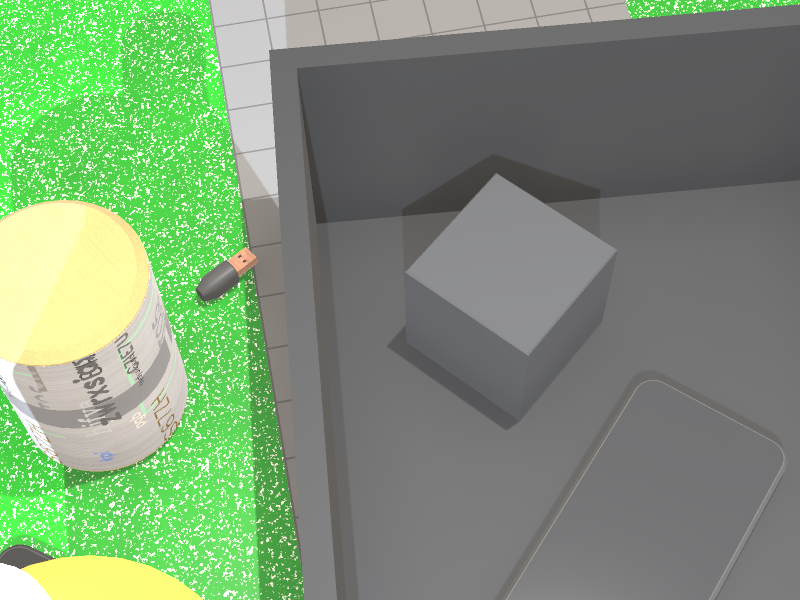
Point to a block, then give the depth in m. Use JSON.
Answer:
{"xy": [507, 294], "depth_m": 0.581}

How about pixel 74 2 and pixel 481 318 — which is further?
pixel 74 2

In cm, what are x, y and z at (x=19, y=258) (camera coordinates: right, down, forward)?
(-14.7, -1.6, 54.5)

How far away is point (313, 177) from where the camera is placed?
25.28 inches

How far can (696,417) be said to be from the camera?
0.613 metres

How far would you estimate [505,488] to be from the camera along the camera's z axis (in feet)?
1.992

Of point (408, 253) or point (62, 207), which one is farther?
point (408, 253)

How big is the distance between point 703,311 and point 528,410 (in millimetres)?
96

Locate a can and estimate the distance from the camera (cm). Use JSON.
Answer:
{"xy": [86, 337], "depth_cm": 52.7}

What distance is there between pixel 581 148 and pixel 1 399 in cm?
28.6

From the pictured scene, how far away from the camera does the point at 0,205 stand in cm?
68.9

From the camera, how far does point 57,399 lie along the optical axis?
1.809 ft

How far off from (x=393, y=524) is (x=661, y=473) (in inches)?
4.57

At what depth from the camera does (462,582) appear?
1.925 ft

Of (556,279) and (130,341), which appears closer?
(130,341)

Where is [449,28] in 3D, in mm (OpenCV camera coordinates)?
(26, -142, 738)

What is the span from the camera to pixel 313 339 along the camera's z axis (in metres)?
0.512

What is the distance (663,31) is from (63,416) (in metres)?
0.290

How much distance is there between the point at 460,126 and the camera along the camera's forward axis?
0.619m
